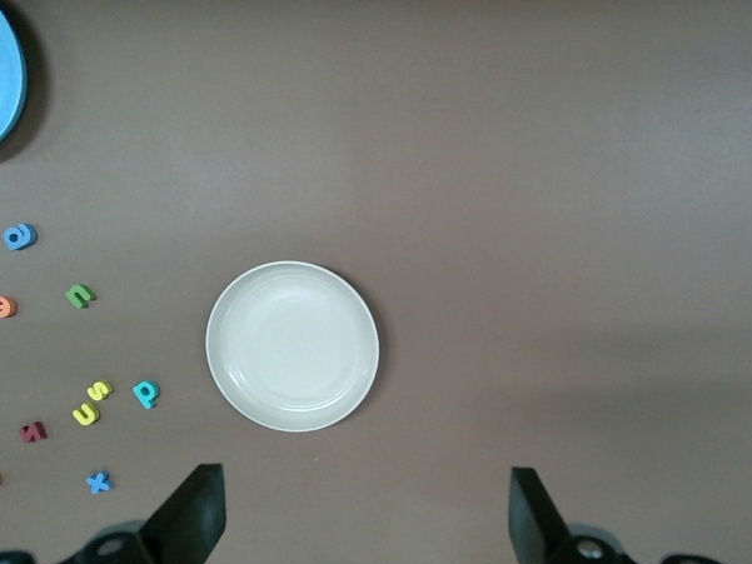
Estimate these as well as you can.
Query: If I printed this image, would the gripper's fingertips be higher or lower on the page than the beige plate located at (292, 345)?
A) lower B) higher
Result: A
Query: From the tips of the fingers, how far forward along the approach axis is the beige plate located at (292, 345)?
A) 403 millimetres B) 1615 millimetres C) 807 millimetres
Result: A
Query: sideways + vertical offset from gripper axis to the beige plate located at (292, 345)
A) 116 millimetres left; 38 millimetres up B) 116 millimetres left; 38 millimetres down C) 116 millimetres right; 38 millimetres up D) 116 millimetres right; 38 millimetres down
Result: B
